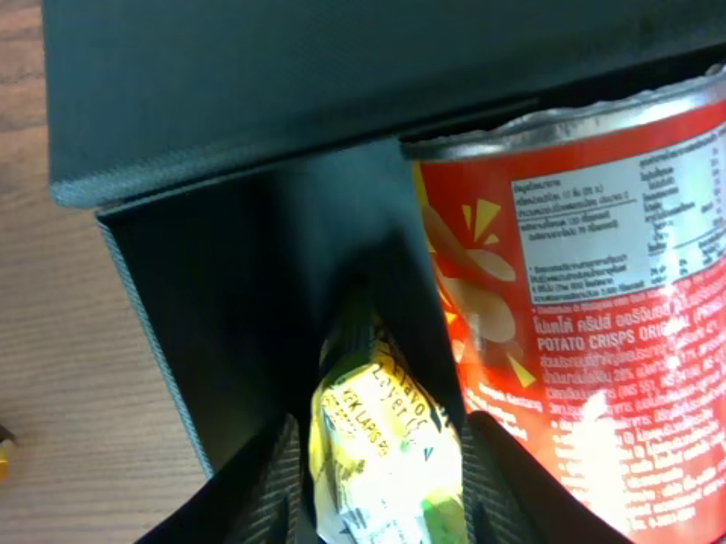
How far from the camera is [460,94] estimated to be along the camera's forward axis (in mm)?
72

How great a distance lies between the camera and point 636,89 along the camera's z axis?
0.08 m

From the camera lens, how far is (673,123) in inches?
3.12

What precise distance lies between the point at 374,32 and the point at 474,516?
0.08 m

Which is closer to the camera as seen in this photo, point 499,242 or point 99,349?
point 499,242

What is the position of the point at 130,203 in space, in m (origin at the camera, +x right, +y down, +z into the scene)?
(-0.041, -0.012, 0.087)

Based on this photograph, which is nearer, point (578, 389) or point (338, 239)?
point (578, 389)

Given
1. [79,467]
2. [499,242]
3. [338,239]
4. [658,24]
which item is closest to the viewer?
[658,24]

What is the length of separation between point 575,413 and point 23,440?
224mm

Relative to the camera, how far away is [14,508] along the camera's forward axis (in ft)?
0.74

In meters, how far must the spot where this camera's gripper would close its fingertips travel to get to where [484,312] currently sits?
0.04

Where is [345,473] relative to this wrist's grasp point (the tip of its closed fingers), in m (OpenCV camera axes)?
(-0.007, 0.021, 0.040)

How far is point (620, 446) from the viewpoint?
0.10m

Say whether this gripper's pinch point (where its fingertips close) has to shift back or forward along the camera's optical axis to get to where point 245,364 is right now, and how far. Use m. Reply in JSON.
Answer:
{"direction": "forward", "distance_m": 0.031}

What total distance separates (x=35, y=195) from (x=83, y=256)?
26 mm

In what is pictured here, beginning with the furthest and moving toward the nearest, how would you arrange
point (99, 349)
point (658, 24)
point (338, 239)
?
point (99, 349)
point (338, 239)
point (658, 24)

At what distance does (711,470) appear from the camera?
0.330 ft

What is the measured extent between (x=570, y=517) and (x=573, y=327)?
42 mm

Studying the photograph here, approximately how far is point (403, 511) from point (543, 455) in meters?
0.05

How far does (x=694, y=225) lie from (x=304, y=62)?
7.3 cm

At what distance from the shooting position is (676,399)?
94 mm

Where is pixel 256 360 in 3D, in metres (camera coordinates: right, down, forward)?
(-0.029, 0.024, 0.133)

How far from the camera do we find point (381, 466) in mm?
135

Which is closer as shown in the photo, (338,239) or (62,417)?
(338,239)

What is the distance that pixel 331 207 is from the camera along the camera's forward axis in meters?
0.16

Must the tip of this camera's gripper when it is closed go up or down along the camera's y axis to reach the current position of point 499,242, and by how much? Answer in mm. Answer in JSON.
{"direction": "up", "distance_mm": 40}

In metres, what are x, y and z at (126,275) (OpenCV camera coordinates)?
(-0.042, 0.001, 0.088)
